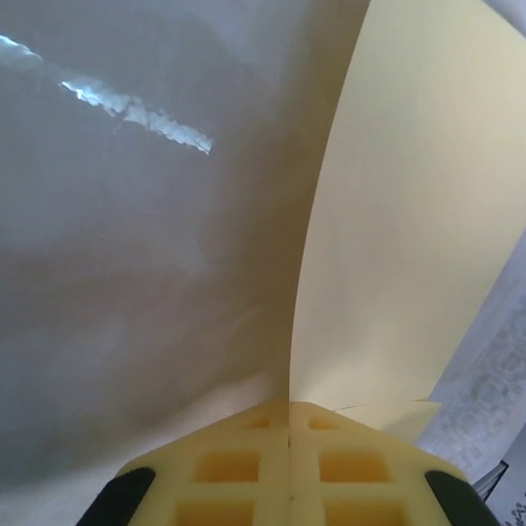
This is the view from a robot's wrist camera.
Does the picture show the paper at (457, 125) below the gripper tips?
no
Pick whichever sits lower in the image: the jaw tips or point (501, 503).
point (501, 503)
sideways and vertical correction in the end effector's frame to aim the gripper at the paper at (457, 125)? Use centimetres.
right 4.2, up 5.5
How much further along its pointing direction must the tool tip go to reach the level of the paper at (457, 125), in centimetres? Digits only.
4.6
